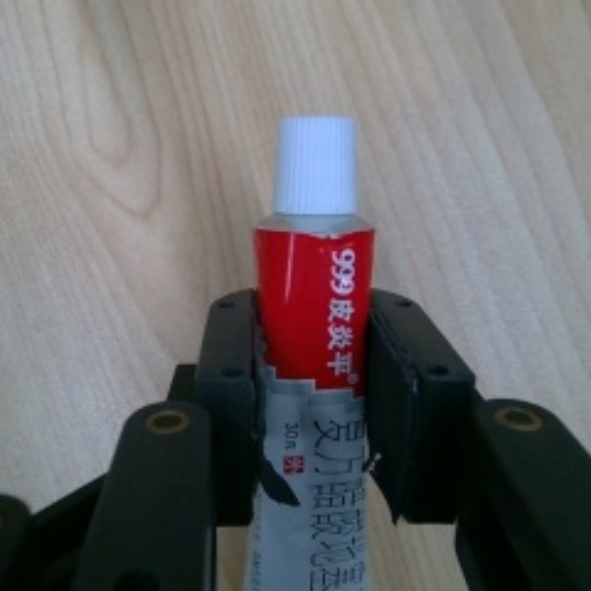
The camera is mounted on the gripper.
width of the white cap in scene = 1.2 cm
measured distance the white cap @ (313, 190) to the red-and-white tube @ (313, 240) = 0.9 cm
